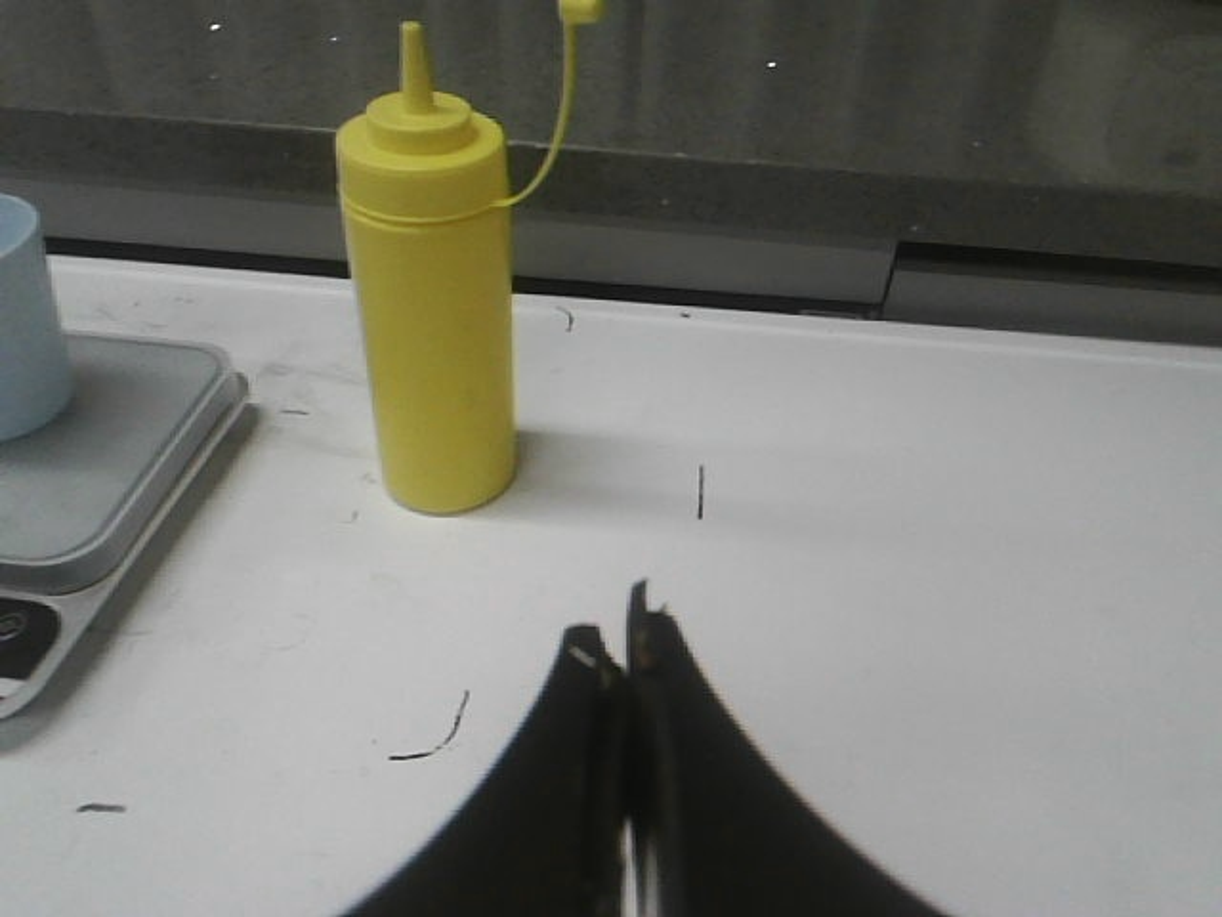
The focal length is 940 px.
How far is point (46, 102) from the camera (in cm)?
53.2
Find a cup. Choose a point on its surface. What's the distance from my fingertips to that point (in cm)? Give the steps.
Where the fingertips would meet: at (629, 694), depth ≈ 11.7 cm
Cup: at (35, 371), depth ≈ 38.1 cm
Ahead = object depth - fingertip depth = 38.1 - 11.7 = 26.4 cm
Right of the fingertips ≈ -23.2 cm
Down from the fingertips ≈ -5.8 cm
Total distance = √(ahead² + right² + down²) = √(26.4² + (-23.2)² + (-5.8)²) = 35.6 cm
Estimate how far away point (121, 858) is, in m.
0.296
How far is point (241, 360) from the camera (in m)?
0.510
